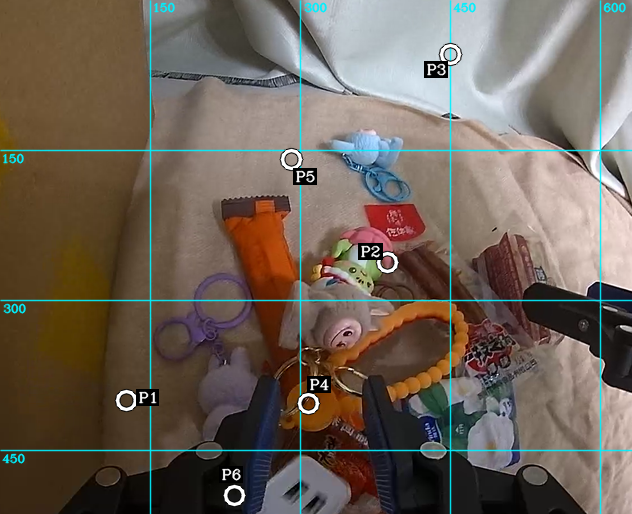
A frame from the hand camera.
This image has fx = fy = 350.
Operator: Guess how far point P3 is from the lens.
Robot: 25.4cm
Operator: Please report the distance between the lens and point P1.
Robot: 14.6cm
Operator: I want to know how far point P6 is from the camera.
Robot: 6.3cm
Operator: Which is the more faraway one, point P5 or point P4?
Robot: Point P5
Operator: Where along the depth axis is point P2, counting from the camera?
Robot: 19.8cm
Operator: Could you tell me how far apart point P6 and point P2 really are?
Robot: 15.6cm
